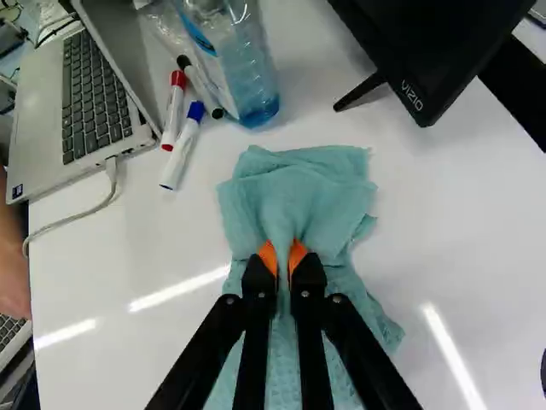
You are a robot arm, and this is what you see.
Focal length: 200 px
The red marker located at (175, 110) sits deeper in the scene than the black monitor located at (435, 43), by 12 centimetres.
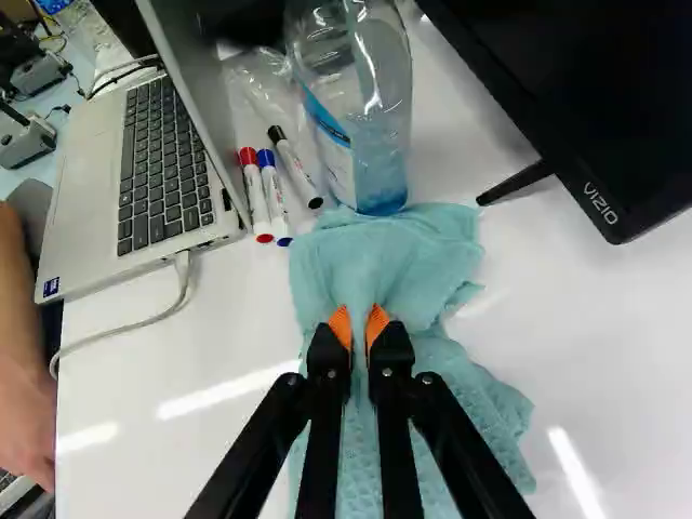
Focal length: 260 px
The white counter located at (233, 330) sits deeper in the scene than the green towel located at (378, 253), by 4 centimetres.
